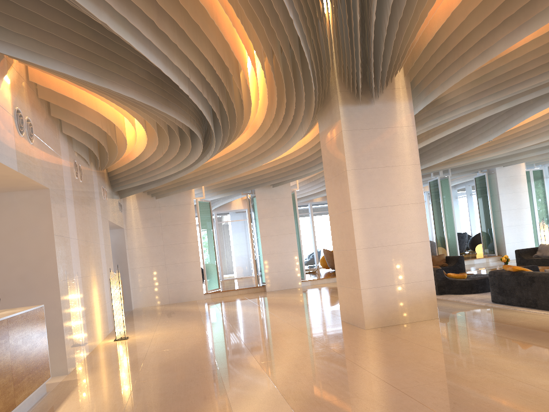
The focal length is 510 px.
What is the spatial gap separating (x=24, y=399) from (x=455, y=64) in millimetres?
6761

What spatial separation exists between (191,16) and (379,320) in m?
5.13

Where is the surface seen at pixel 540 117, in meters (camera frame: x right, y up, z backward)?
(6.74, 2.25, -12.96)

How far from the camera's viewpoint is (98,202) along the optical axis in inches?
455

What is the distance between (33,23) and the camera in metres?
4.96

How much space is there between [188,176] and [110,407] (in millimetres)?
10465

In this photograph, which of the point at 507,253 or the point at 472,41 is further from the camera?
the point at 507,253

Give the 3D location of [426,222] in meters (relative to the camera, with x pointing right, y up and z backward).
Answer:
(2.44, -0.27, -8.16)

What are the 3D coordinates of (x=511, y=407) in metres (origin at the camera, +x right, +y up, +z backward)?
(1.80, -1.53, -3.78)

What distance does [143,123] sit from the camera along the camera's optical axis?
31.7ft

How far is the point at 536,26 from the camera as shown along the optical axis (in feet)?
18.9

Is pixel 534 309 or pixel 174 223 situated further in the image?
pixel 174 223

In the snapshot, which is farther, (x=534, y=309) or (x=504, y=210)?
(x=504, y=210)

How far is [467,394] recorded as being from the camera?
419cm

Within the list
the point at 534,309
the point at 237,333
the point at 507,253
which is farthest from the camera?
the point at 507,253

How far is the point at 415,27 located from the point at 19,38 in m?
4.58

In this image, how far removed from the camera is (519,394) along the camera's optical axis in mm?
4040

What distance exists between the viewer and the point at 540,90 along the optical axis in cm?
878

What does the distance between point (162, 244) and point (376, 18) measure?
39.9ft

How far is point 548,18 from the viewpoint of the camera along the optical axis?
18.3 feet

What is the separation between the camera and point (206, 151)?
11111 mm

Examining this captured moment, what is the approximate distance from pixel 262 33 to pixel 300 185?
13880 millimetres

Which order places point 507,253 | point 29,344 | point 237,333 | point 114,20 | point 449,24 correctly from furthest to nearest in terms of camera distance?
point 507,253 → point 237,333 → point 449,24 → point 29,344 → point 114,20
